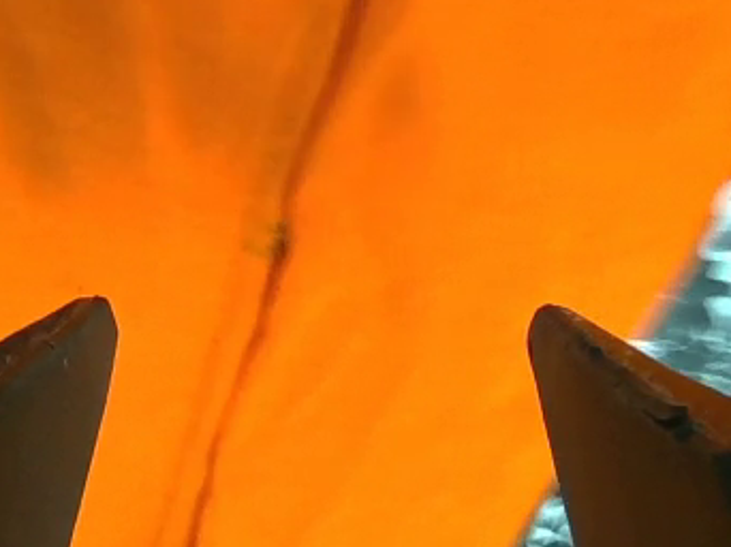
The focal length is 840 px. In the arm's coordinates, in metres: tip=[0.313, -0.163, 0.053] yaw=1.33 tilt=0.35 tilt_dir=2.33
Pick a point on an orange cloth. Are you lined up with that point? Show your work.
Orange cloth: at (340, 33)
Spot straight below the gripper: (290, 211)
Error right in the image ~ 0.009 m
Error up in the image ~ 0.041 m
Image right, in the arm's axes = (cos(yaw), sin(yaw)) = (cos(1.33), sin(1.33)) = (0.238, 0.971)
Image up, in the arm's axes = (-sin(yaw), cos(yaw)) = (-0.971, 0.238)
Move = error right * image right + error up * image up = 0.009 * (0.238, 0.971) + 0.041 * (-0.971, 0.238) = (-0.038, 0.018) m
New position = tip + move = (0.313, -0.163) + (-0.038, 0.018) = (0.275, -0.145) m
Length of the move = sqrt((-0.038)**2 + 0.018**2) = 0.042 m
Lined up (within 0.02 m)? 0.042 >= 0.02, so no
